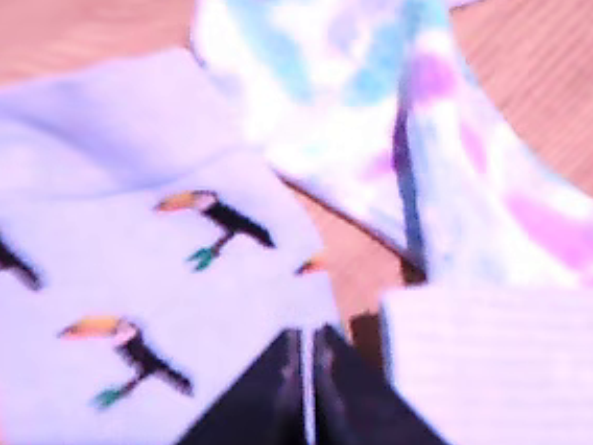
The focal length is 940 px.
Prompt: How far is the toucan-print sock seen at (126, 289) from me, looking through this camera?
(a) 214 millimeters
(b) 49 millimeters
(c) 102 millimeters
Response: a

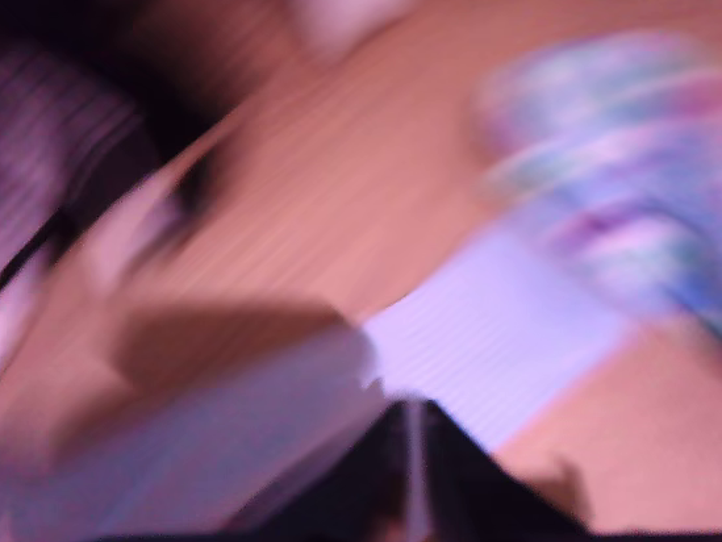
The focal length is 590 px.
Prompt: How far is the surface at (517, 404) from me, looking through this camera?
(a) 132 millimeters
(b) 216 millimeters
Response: b

